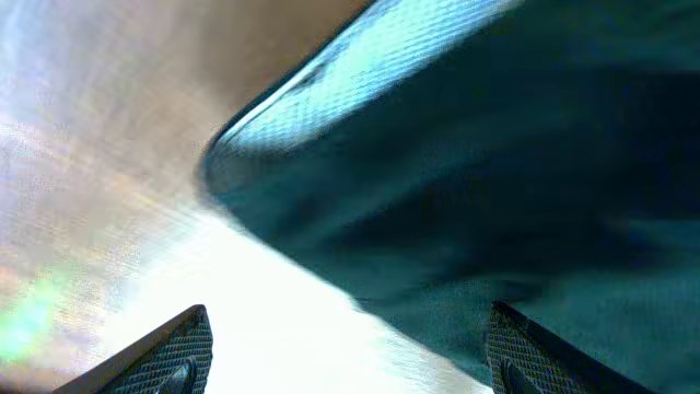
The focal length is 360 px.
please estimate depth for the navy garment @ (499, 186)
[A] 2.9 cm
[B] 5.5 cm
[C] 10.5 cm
C
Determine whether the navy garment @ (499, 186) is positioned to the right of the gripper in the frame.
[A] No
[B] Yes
B
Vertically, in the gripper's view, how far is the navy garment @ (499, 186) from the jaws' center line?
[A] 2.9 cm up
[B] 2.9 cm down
A
